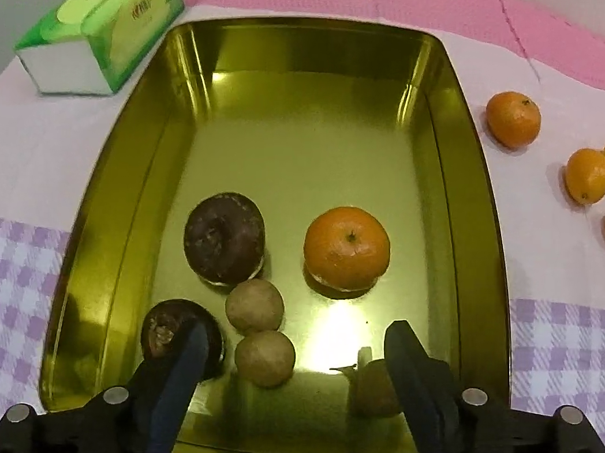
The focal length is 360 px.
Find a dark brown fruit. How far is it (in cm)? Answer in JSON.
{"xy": [223, 234], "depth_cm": 14.9}
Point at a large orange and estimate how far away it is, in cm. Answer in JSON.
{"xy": [348, 249], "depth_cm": 14.4}
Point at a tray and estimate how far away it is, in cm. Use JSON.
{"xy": [306, 117], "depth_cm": 21.2}
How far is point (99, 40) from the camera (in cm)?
19.3
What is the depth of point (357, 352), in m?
0.15
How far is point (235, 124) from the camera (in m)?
0.21
